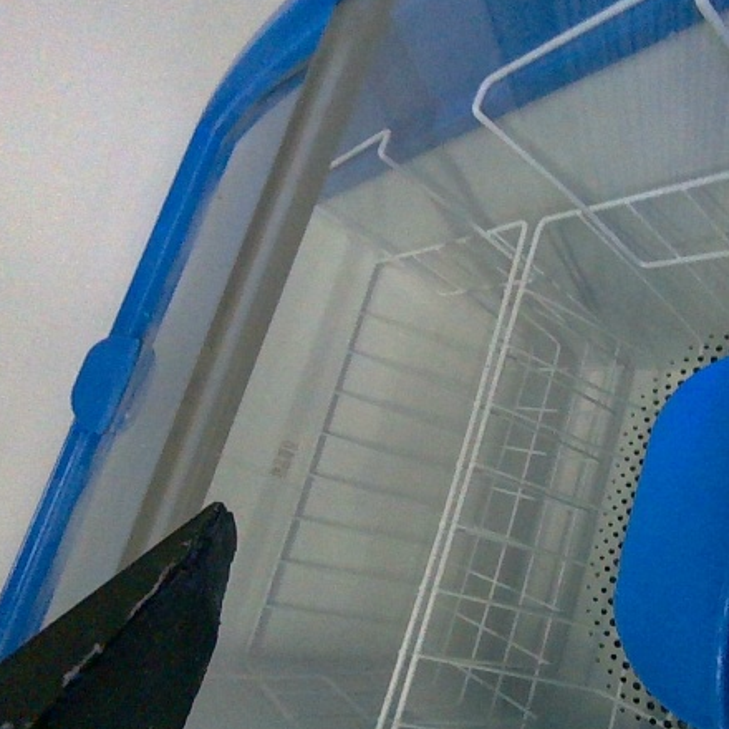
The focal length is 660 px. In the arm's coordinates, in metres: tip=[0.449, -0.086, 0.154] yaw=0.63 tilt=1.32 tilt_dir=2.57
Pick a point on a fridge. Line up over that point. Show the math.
Fridge: at (466, 221)
Where the gripper would land: (673, 589)
Offset right in the picture ≈ -0.188 m
Offset up in the picture ≈ 0.352 m
Picture right, in the arm's axes = (cos(yaw), sin(yaw)) = (cos(0.63), sin(0.63)) = (0.808, 0.589)
Picture up, in the arm's axes = (-sin(yaw), cos(yaw)) = (-0.589, 0.808)
Move = offset right * picture right + offset up * picture up = -0.188 * (0.808, 0.589) + 0.352 * (-0.589, 0.808) = (-0.359, 0.174) m
Goal = tip + move = (0.449, -0.086) + (-0.359, 0.174) = (0.090, 0.088) m
Length of the move = sqrt((-0.359)^2 + 0.174^2) = 0.399 m
Lined up already (within 0.02 m)? 0.399 >= 0.02, so no
